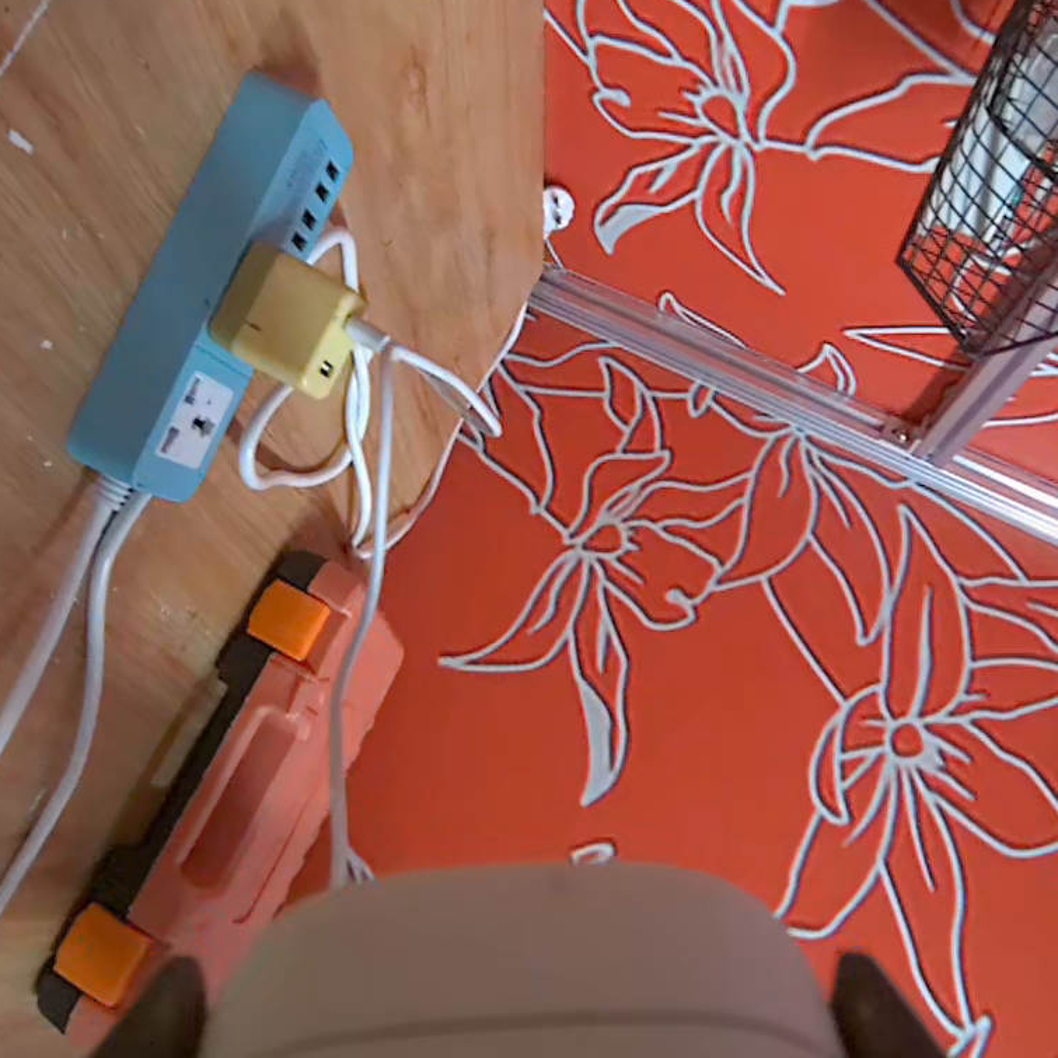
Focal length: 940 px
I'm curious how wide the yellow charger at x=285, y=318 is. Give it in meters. 0.052 meters
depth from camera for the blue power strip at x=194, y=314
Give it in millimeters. Around 355 millimeters.
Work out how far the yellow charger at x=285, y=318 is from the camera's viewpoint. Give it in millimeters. I'd say 349 millimeters.
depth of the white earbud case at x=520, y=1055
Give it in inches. Approximately 2.7 inches.
